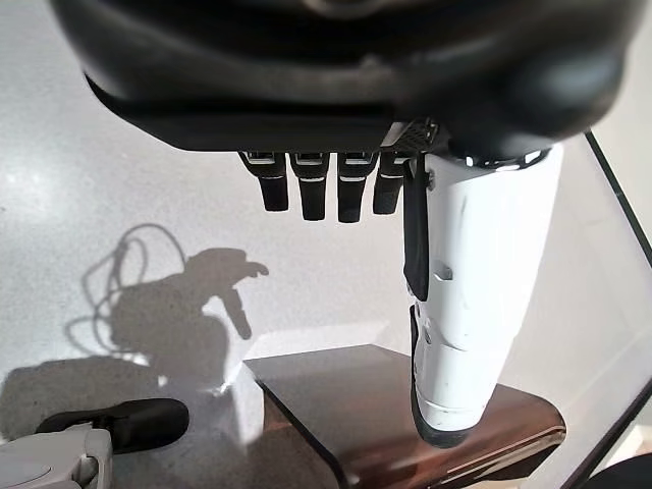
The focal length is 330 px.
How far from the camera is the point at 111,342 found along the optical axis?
0.47 m

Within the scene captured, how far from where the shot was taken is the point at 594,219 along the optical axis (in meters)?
1.20

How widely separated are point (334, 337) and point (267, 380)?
21.4 cm

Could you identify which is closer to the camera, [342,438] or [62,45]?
[342,438]

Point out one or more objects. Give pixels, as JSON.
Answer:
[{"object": "brown stand", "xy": [406, 409]}]

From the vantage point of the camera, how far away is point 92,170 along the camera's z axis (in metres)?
0.53

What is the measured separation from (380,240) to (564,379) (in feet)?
2.16

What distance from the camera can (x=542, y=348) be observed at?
34.62 inches

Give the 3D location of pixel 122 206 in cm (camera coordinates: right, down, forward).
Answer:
(-34.2, -5.5, 53.4)

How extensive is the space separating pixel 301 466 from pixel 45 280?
1.558 feet

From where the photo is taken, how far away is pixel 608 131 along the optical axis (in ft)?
4.29

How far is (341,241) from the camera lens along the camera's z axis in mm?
693

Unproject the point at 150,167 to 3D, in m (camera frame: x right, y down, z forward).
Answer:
(-0.318, -0.125, 0.570)

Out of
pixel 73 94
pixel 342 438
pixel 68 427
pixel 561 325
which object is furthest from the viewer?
pixel 561 325

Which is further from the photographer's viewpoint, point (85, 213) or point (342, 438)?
point (85, 213)

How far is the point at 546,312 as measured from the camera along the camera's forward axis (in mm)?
932

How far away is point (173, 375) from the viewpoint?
496mm

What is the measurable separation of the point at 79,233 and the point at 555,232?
4.078ft
